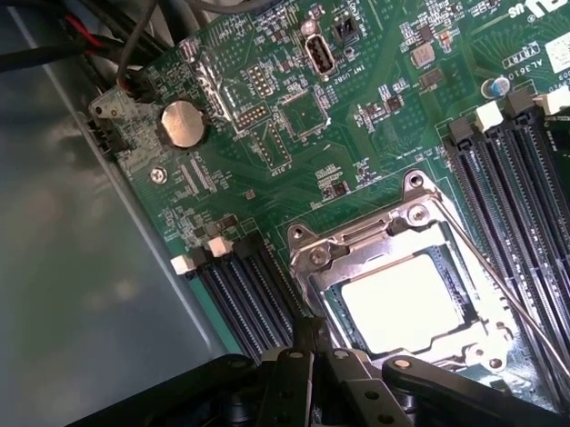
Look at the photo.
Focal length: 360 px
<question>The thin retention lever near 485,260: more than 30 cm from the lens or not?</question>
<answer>no</answer>
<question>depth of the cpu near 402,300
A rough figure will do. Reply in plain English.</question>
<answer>In camera coordinates, the cpu near 402,300 has a depth of 16 cm.</answer>
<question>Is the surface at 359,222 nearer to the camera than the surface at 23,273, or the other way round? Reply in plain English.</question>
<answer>Between the surface at 23,273 and the surface at 359,222, the one more in the foreground is the surface at 23,273.</answer>
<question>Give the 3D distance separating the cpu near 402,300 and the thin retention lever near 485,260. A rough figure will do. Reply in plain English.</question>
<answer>Between the cpu near 402,300 and the thin retention lever near 485,260, the distance is 4 cm.</answer>
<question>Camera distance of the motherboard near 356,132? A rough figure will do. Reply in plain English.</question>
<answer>In this image, the depth of the motherboard near 356,132 is roughly 15 cm.</answer>
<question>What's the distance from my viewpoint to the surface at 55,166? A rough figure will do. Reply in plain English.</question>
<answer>In this image, the depth of the surface at 55,166 is roughly 14 cm.</answer>
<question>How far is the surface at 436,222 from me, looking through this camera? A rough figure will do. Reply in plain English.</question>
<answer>The camera sees the surface at 436,222 at a depth of 15 cm.</answer>
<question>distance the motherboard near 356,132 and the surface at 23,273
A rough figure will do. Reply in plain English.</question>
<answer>Measured in 3D, the distance from the motherboard near 356,132 to the surface at 23,273 is 13 cm.</answer>
